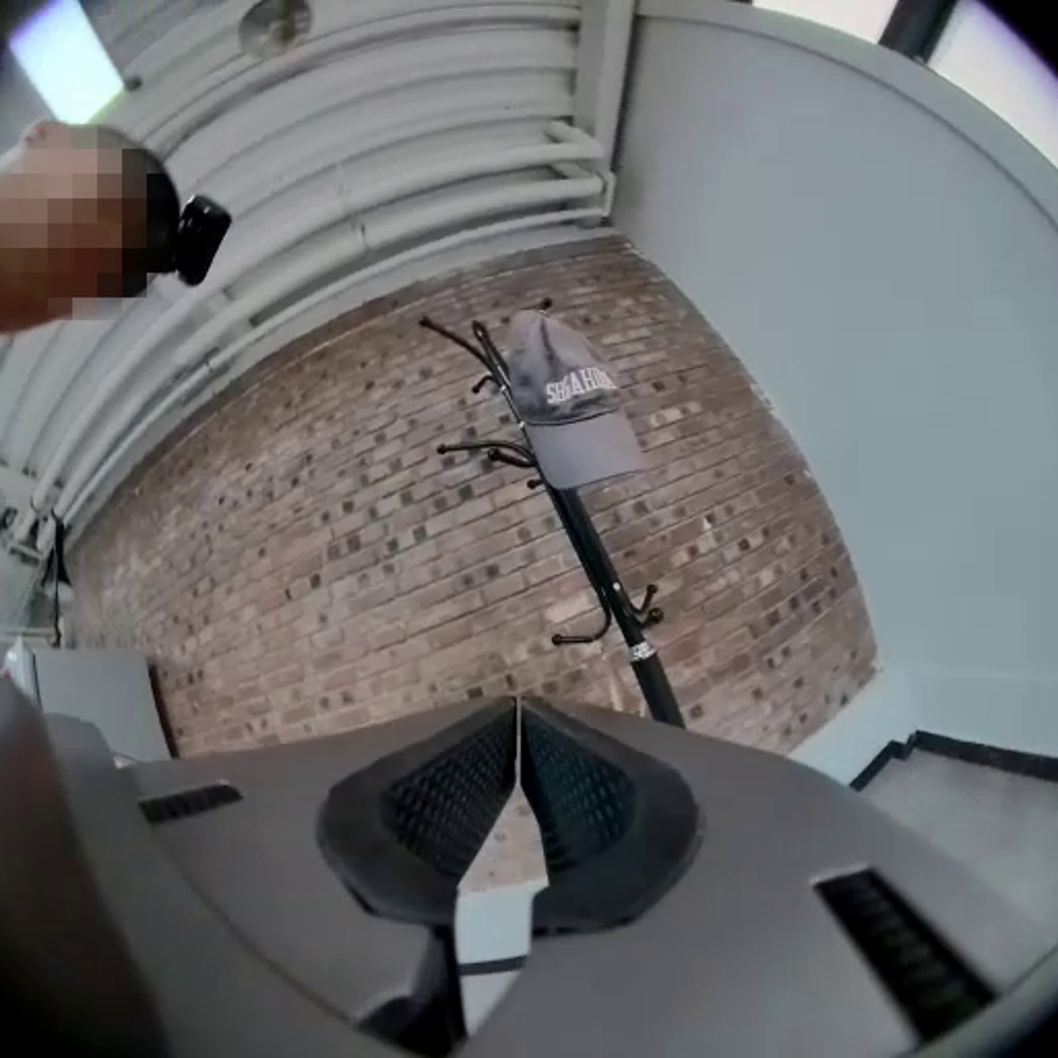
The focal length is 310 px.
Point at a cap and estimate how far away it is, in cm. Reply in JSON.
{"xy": [565, 395], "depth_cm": 35.0}
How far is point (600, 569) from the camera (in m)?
0.559
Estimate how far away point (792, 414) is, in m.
0.906
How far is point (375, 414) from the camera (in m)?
0.980
